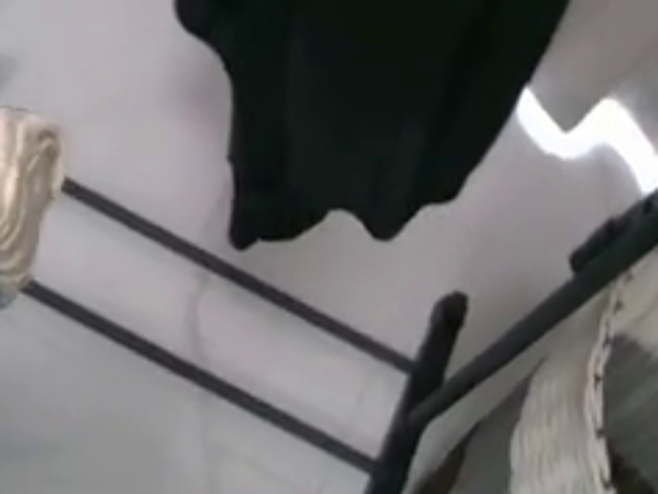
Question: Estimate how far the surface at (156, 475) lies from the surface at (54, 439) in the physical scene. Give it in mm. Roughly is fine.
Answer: 123 millimetres

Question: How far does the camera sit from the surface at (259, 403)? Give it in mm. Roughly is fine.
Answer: 1120 millimetres

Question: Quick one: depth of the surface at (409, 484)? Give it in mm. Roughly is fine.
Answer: 1123 millimetres

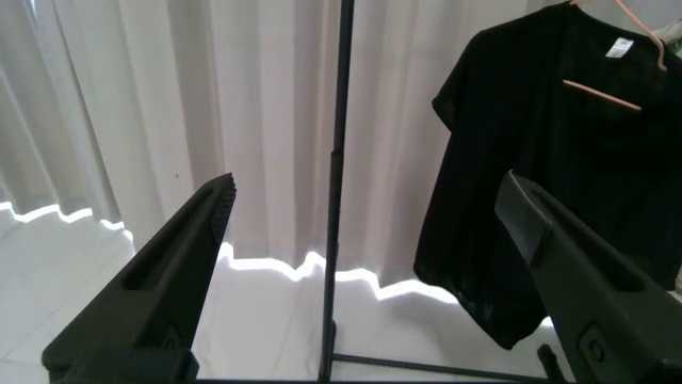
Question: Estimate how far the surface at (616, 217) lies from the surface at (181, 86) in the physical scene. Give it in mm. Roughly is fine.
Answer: 1147 millimetres

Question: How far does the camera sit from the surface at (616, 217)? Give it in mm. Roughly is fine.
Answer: 521 millimetres

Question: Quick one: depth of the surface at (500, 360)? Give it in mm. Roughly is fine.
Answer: 1130 millimetres

